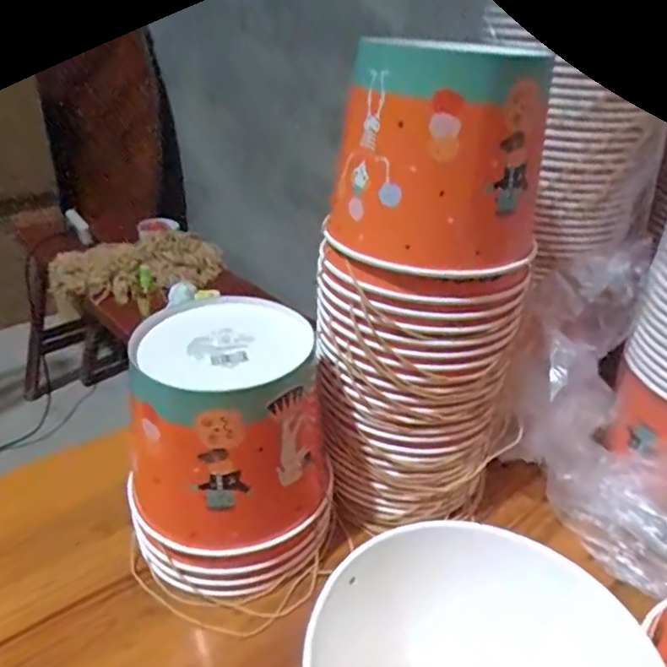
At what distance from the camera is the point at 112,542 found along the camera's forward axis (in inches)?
18.19

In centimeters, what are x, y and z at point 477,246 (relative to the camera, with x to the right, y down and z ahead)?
(9.7, -5.8, 38.4)

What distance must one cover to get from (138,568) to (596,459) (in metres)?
0.411

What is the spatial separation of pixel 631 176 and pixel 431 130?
0.863 feet

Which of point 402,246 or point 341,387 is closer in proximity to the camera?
point 402,246

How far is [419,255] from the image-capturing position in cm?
38.6

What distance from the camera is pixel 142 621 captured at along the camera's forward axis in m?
0.415

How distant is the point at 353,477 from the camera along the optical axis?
0.494 meters

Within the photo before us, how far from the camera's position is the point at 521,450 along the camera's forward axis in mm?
496

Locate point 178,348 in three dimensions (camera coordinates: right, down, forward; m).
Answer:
(-0.113, 0.011, 0.414)

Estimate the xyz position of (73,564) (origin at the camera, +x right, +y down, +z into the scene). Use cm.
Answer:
(-20.3, 18.0, 44.5)

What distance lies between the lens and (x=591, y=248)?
535mm

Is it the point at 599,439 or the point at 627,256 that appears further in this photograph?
the point at 599,439

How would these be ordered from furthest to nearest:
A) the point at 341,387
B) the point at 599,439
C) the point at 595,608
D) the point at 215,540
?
1. the point at 599,439
2. the point at 341,387
3. the point at 215,540
4. the point at 595,608

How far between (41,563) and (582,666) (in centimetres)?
38.8

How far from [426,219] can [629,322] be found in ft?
0.793

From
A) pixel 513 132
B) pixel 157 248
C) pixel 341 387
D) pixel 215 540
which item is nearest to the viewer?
pixel 513 132

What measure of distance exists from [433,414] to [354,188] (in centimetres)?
18.4

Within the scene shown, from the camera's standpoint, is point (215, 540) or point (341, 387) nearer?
point (215, 540)

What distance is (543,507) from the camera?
1.702ft

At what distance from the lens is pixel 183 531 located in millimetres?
413

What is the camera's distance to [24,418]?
163.3 centimetres

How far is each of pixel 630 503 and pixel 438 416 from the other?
0.584 feet
